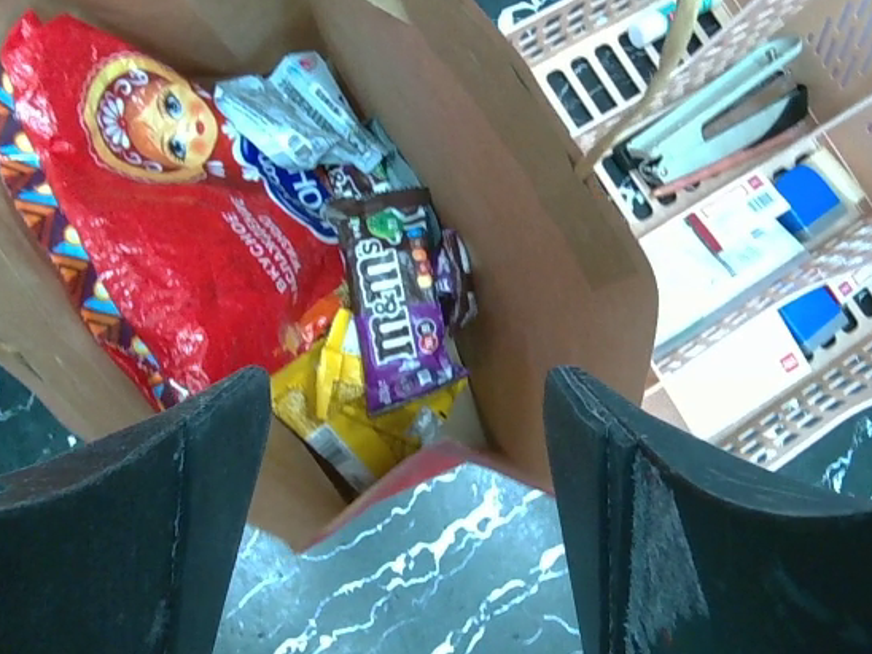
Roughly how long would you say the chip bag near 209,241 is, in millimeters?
About 191 mm.
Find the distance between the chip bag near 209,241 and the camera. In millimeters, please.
About 294 mm.
